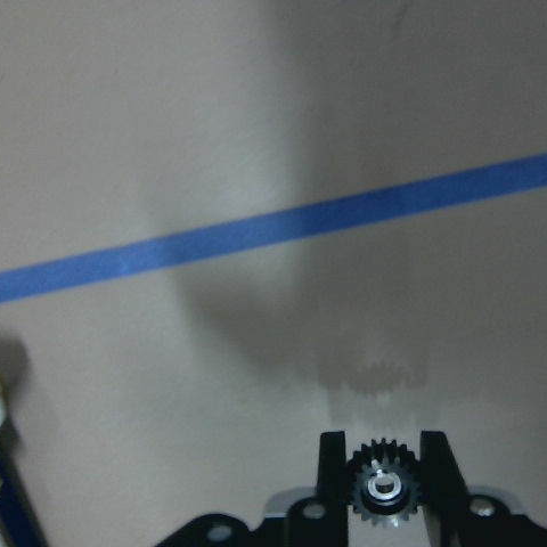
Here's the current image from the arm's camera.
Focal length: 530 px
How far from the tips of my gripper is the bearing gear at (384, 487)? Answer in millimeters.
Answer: 10 mm.
